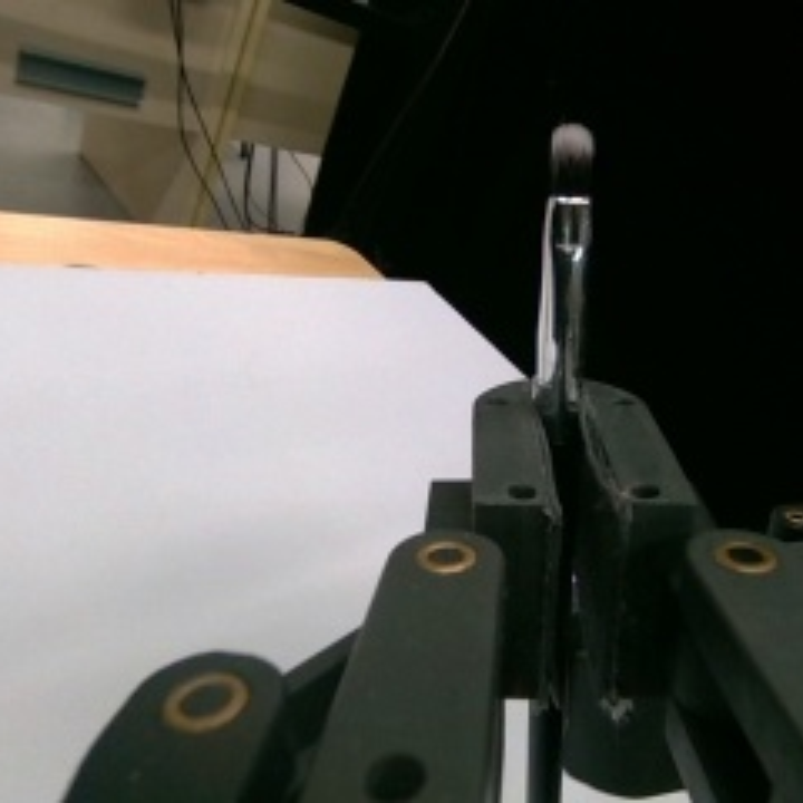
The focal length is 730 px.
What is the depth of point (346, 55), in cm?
161.0
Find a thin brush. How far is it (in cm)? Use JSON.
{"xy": [570, 199], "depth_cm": 9.4}
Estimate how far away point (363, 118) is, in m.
1.40
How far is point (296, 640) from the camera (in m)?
0.27
